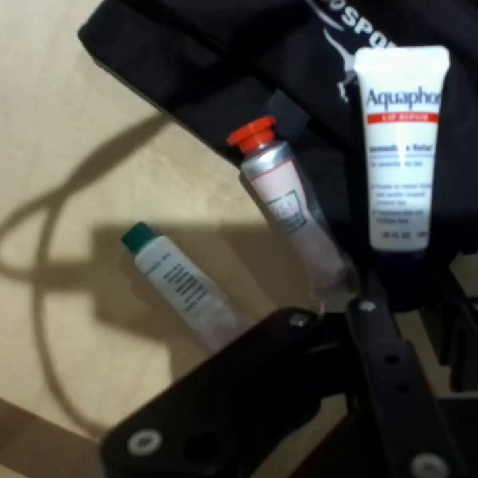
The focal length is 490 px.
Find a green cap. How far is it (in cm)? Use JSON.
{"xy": [138, 236], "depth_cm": 19.4}
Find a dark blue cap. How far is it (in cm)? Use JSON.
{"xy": [401, 276], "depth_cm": 16.0}
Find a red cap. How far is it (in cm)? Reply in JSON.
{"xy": [253, 134], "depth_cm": 16.7}
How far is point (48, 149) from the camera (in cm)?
20.4
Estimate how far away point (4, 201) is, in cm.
20.8
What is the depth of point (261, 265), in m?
0.200
